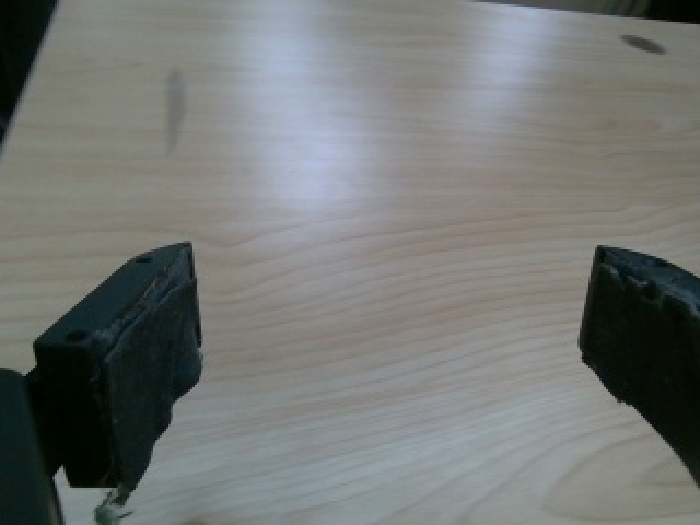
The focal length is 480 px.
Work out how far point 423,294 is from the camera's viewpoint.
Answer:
approximately 19.1 cm
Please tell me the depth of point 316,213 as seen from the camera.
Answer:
approximately 21.4 cm
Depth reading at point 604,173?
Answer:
approximately 28.8 cm
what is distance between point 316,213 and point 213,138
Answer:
approximately 7.2 cm
